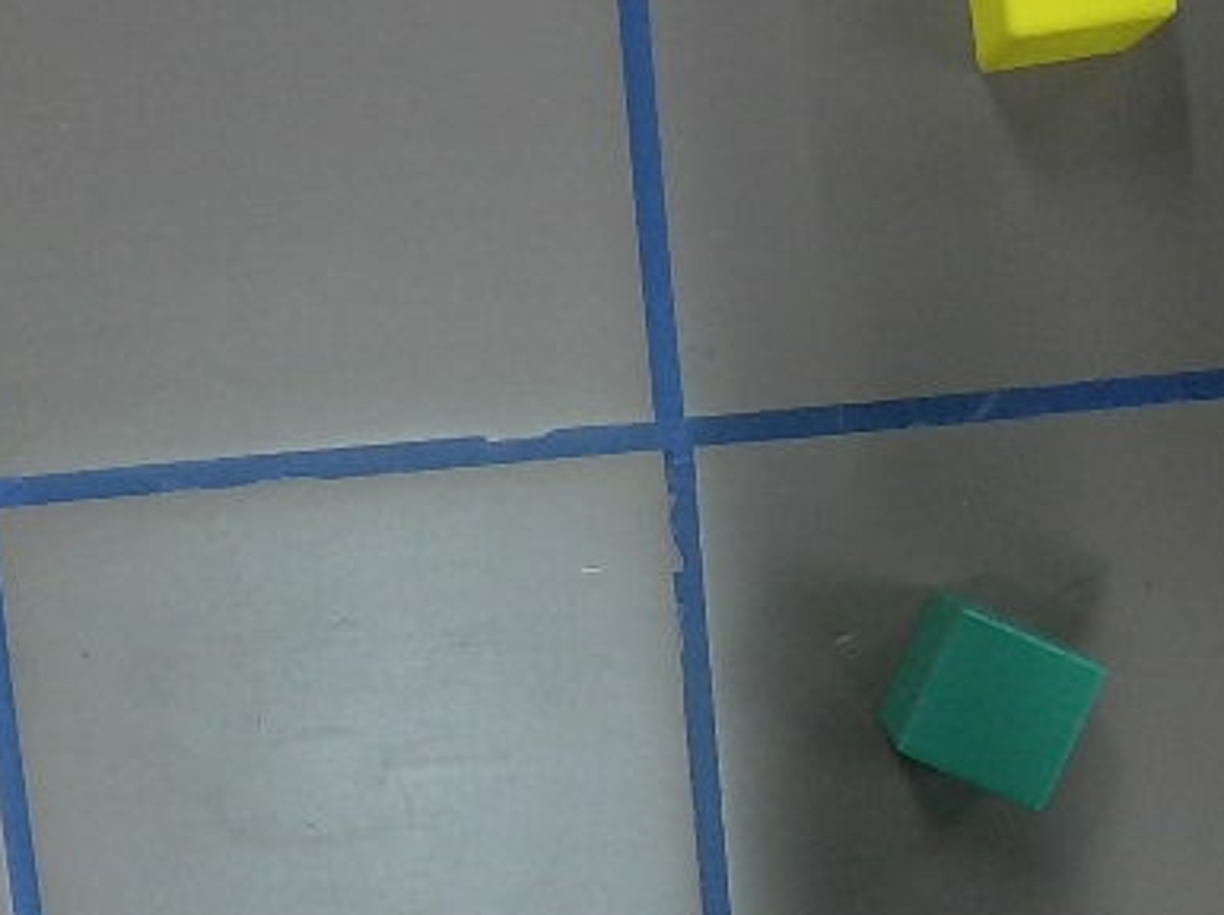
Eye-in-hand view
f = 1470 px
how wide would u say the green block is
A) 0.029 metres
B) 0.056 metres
B)

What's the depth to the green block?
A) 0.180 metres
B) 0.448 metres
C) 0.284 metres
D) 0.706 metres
B)

